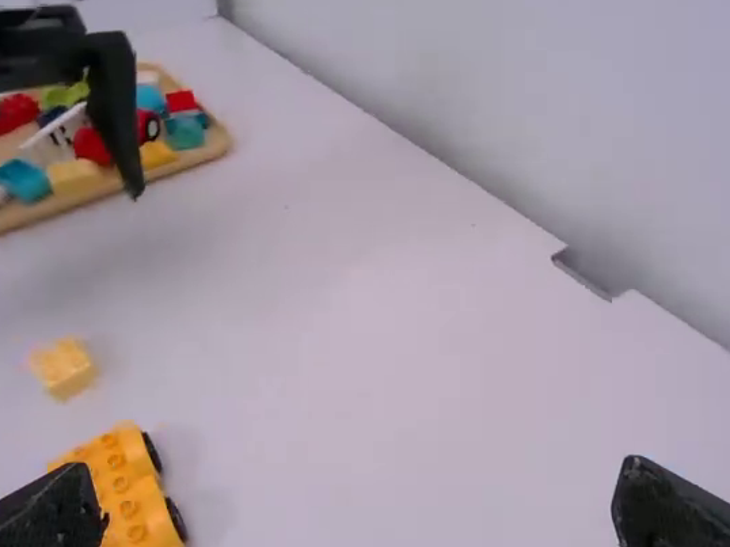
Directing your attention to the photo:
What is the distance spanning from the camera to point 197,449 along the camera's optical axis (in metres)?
0.341

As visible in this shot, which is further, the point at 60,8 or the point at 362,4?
the point at 362,4

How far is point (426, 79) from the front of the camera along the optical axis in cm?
59.4

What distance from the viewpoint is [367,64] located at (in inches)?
26.25

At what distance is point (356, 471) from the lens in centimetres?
33.3

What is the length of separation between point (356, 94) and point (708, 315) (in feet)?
1.582

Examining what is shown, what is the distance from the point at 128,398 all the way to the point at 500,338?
279 millimetres

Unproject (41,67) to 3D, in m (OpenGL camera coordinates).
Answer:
(-0.179, 0.114, -0.292)

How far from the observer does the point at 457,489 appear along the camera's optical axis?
32.7cm

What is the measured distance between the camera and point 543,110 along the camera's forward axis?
0.490 meters

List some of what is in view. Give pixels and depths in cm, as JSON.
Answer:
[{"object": "wooden tray", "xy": [209, 141], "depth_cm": 60.7}]

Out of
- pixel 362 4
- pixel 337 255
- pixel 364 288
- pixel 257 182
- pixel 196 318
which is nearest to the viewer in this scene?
pixel 196 318

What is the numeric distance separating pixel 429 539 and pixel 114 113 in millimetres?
307

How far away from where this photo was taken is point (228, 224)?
0.507 metres

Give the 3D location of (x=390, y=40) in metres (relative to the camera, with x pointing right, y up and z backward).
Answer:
(0.028, 0.265, -0.616)

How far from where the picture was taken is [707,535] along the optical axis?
70mm

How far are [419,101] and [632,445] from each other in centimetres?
42.4

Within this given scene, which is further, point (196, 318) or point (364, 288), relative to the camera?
point (364, 288)
